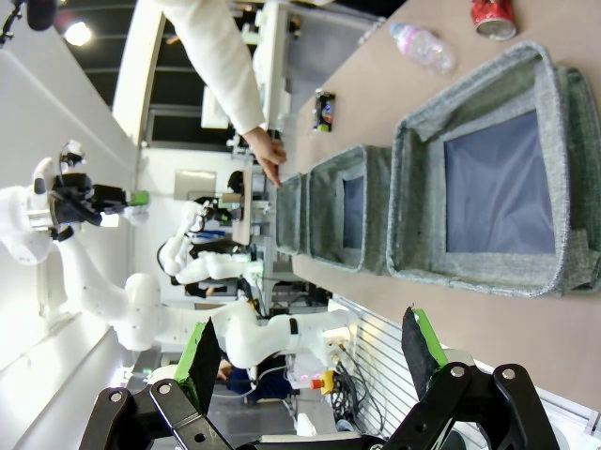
Query: Is the spot at (330,60) or is the spot at (278,284) the farther one from the camera?
Result: the spot at (330,60)
Query: Determine whether the spot at (418,247) or the spot at (69,412) is closer to the camera.
Result: the spot at (418,247)
Query: What's the distance from my viewpoint to the spot at (267,307) in feet?
Result: 7.8 feet
Query: The spot at (57,336) or the spot at (578,195), which one's closer?
Result: the spot at (578,195)
